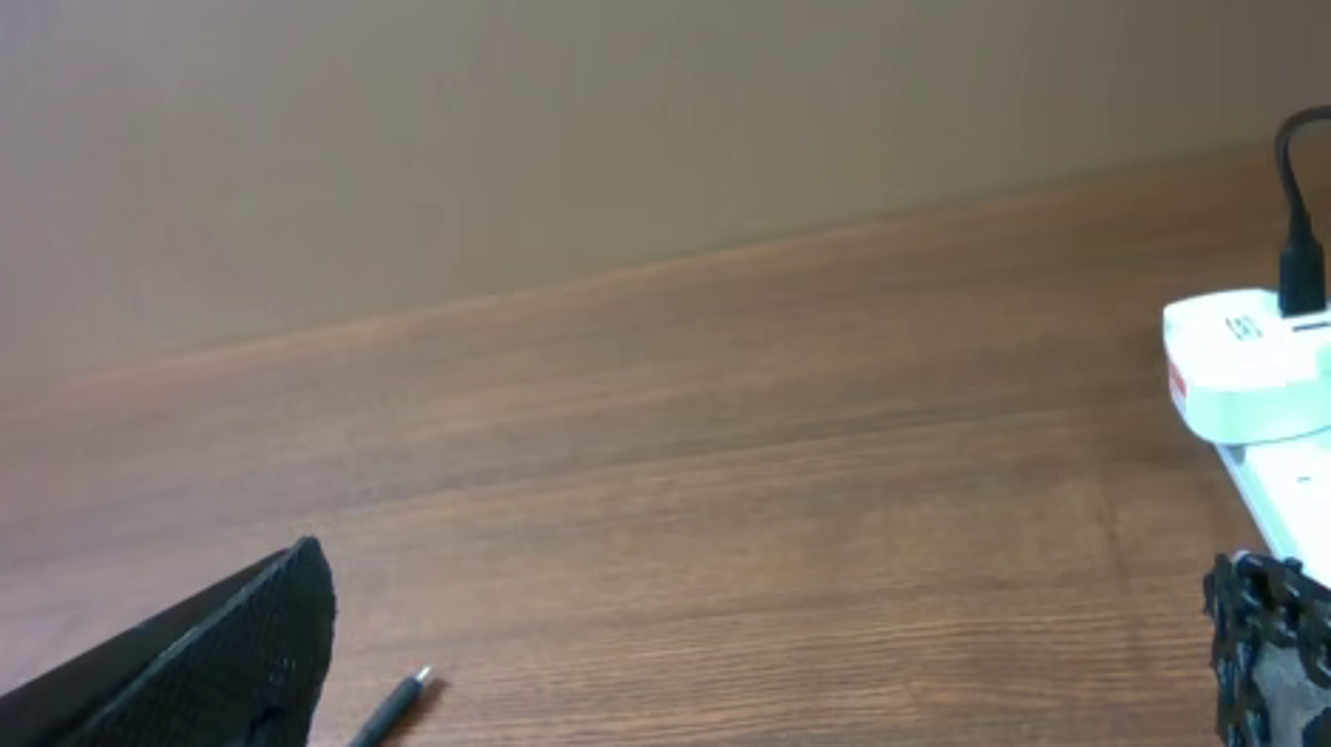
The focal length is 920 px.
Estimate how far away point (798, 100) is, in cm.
59.9
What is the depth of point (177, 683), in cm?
7.1
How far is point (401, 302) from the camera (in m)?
0.680
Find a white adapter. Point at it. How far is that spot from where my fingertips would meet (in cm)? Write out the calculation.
Where the fingertips would meet: at (775, 597), depth ≈ 9.5 cm
White adapter: at (1281, 376), depth ≈ 31.2 cm
Ahead = object depth - fingertip depth = 31.2 - 9.5 = 21.7 cm
Right of the fingertips ≈ 17.2 cm
Down from the fingertips ≈ 0.5 cm
Straight-line distance = √(ahead² + right² + down²) = √(21.7² + 17.2² + 0.5²) = 27.7 cm
